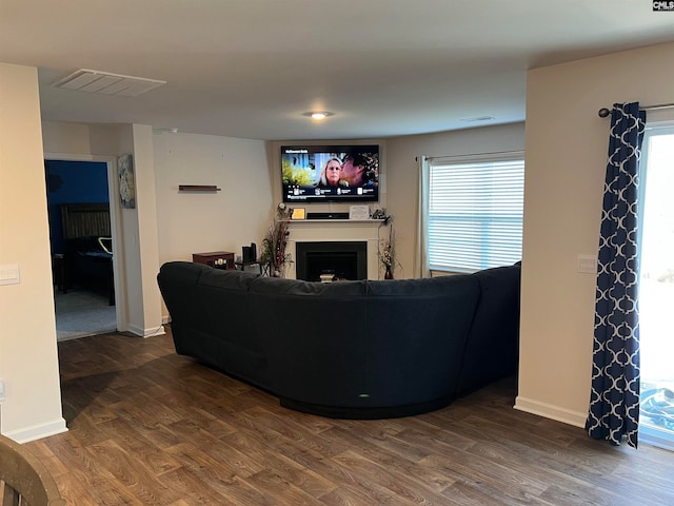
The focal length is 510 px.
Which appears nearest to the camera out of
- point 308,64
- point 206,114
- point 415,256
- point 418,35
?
point 418,35

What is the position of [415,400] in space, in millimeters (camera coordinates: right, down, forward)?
(547, 1023, 3527)

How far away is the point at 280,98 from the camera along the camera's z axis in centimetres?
428

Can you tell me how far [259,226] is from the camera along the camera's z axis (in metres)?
7.27

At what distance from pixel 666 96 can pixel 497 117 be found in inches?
105

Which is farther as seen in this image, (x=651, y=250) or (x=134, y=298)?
(x=134, y=298)

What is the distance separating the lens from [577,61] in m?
3.21

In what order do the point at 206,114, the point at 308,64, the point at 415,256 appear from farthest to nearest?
the point at 415,256, the point at 206,114, the point at 308,64

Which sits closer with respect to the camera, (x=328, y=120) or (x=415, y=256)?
(x=328, y=120)

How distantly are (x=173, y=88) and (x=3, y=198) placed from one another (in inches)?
55.9

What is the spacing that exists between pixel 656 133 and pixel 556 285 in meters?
1.10

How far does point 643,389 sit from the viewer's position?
3174mm

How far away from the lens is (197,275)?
4.20 m

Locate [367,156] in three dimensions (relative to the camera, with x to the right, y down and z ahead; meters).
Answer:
(0.43, -1.37, 7.18)

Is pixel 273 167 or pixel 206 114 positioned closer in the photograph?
pixel 206 114

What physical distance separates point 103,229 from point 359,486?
8277 millimetres

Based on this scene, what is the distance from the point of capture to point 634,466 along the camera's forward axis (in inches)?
112

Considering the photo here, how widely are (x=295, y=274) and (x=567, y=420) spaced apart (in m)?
4.60

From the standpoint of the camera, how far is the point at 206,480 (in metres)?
2.79

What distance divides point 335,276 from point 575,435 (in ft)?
15.0

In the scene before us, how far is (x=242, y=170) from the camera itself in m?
7.01

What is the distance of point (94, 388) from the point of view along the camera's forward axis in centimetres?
420

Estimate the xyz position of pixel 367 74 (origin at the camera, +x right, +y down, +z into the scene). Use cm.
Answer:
(21, -124, 353)
